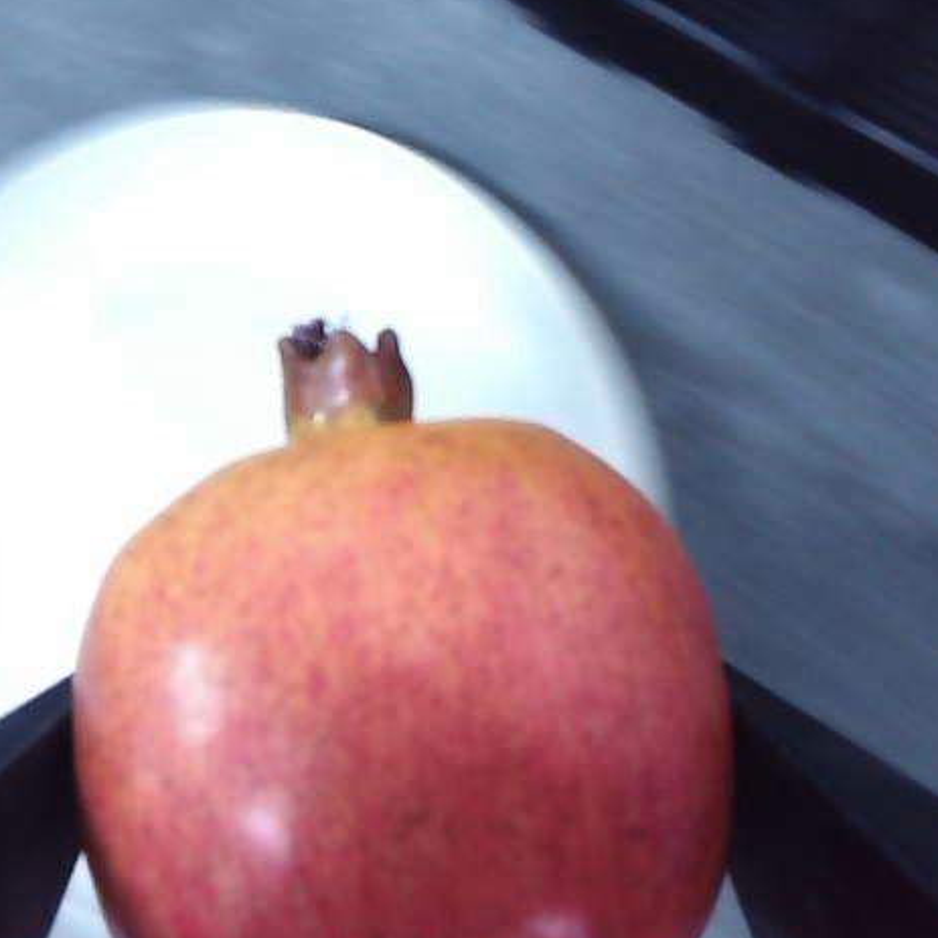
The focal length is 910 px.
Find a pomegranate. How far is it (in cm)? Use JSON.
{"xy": [402, 695], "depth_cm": 7.6}
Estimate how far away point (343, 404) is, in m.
0.091
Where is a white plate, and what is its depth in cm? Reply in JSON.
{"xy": [63, 359], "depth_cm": 23.8}
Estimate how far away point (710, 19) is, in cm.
20.3
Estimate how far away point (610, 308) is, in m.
0.215
